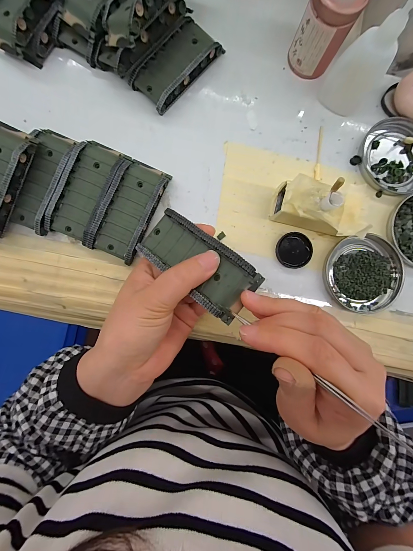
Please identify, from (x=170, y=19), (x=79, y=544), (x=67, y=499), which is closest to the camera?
(x=79, y=544)

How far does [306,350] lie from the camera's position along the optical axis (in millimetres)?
132

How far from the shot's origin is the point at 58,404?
0.639 feet

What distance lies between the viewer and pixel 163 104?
0.239m

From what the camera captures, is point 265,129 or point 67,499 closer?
point 67,499

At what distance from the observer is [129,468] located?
18.2 centimetres

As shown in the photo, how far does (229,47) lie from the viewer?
25.7 centimetres

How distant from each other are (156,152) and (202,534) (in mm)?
316

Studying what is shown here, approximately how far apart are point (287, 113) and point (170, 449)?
13.45 inches

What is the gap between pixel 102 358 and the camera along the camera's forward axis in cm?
17.3

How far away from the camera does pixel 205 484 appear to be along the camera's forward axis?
0.188 meters

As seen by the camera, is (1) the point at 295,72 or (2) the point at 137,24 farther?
(1) the point at 295,72

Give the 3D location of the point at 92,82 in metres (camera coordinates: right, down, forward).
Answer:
(-0.117, -0.198, 0.250)

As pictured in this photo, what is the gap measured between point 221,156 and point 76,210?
6.03 inches

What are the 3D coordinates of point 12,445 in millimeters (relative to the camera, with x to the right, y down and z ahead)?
(-172, 151, 216)

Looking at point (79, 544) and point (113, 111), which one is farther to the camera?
point (113, 111)

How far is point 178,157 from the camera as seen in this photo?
25.1 cm

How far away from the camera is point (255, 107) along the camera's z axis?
256mm

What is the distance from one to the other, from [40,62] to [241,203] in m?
0.245

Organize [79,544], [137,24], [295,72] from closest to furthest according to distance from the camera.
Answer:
[79,544]
[137,24]
[295,72]

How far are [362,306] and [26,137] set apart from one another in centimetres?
35.9

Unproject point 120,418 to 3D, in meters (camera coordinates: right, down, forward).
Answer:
(-0.077, 0.128, 0.219)

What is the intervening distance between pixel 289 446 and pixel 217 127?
314 millimetres
